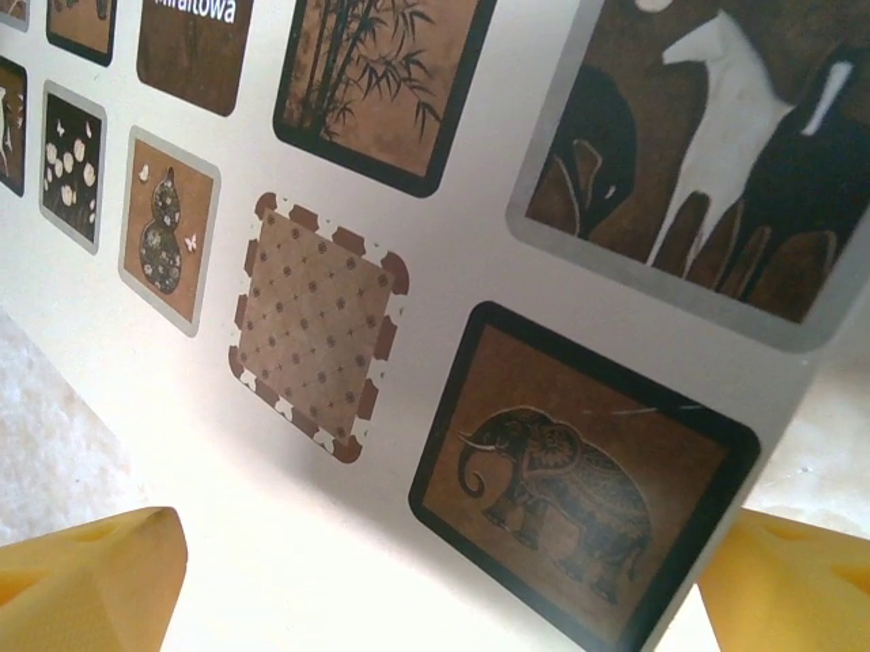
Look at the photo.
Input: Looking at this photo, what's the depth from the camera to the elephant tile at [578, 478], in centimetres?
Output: 7.0cm or so.
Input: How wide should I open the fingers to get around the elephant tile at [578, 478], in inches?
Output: 1.5in
